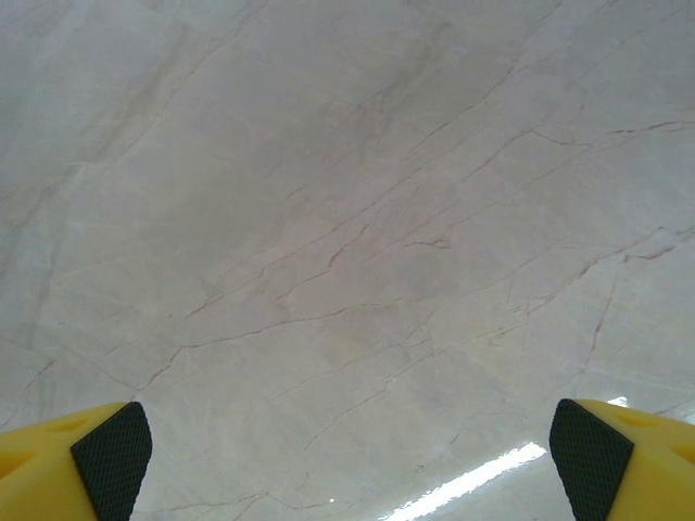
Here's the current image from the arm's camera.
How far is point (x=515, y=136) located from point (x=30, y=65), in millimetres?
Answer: 274 mm.
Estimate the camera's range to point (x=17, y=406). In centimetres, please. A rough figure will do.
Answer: 24 cm.
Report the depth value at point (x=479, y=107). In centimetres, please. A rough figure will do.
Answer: 20 cm.
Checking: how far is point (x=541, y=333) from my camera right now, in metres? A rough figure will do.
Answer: 0.19 m.
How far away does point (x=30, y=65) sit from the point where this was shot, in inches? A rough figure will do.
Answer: 10 in.
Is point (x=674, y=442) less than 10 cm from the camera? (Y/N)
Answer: Y.
